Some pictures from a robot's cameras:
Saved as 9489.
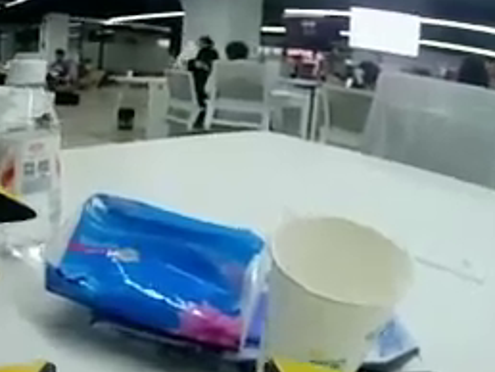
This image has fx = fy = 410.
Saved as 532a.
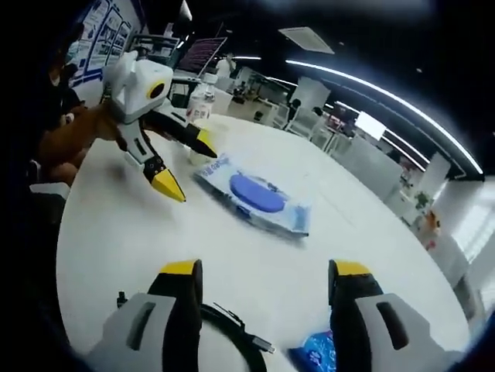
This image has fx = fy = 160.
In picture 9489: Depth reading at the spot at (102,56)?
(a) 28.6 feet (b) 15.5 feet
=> (b)
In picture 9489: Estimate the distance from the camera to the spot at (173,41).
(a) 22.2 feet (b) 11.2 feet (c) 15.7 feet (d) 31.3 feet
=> (c)
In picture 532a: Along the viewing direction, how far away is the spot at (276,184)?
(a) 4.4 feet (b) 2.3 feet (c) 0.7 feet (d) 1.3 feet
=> (d)
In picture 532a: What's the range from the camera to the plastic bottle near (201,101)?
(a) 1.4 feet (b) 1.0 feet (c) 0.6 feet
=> (b)
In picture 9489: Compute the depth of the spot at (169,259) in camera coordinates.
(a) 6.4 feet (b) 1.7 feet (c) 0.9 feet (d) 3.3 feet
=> (c)
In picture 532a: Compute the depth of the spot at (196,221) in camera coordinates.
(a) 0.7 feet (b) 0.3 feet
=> (a)
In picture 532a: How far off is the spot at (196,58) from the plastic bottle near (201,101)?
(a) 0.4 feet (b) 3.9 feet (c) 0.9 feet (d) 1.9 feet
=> (d)
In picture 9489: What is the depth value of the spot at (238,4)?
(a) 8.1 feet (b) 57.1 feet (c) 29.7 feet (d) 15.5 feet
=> (d)
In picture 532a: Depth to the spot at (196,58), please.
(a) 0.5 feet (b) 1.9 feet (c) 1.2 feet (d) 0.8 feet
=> (b)
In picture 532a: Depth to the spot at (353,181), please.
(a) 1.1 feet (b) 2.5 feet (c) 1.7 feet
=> (b)
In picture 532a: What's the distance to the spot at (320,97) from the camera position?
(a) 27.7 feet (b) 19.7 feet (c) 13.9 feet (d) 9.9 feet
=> (c)
